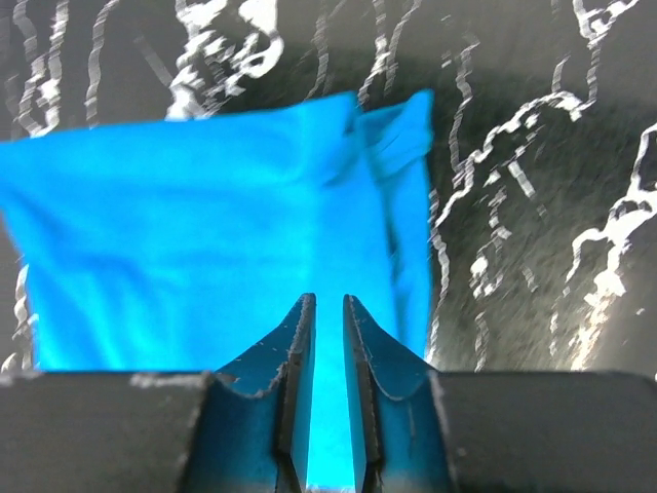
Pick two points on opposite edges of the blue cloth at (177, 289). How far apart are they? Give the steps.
Physical span ≈ 21.5 cm
Opposite edges: (28, 289), (429, 289)
Span in the image = 429 − 28 = 401 px
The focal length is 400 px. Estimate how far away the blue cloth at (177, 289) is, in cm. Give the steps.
Depth = focal length × physical span ÷ span in the image = 400 × 21.5 ÷ 401 = 21.4 cm
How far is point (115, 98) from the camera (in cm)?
22.2
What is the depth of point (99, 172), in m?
0.180
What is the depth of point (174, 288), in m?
0.202
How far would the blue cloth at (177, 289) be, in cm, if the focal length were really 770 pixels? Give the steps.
Depth = focal length × physical span ÷ span in the image = 770 × 21.5 ÷ 401 = 41.3 cm
